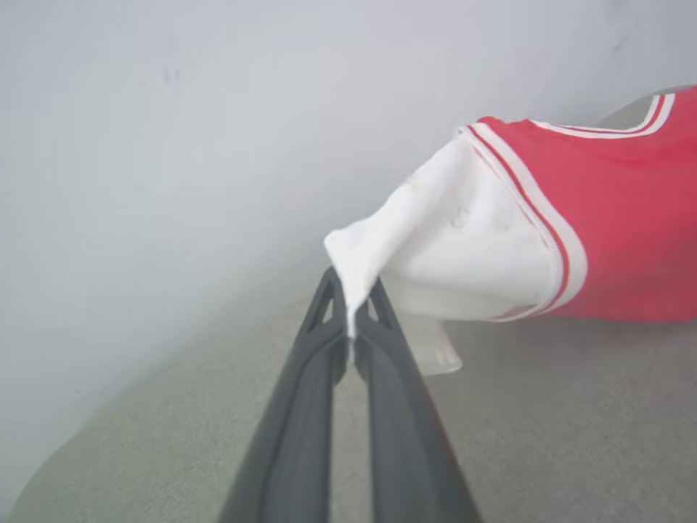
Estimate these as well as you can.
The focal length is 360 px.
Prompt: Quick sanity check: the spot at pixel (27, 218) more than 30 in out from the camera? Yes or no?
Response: no

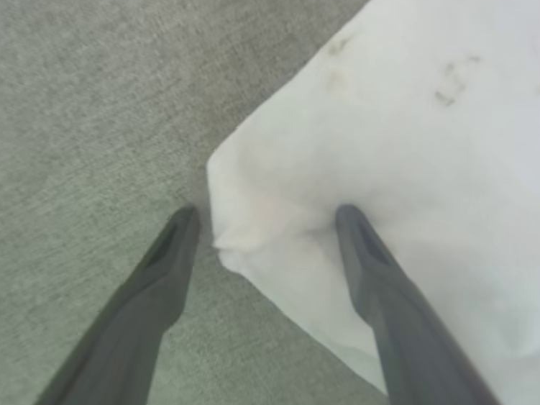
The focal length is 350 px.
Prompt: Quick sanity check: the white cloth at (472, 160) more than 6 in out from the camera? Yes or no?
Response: no

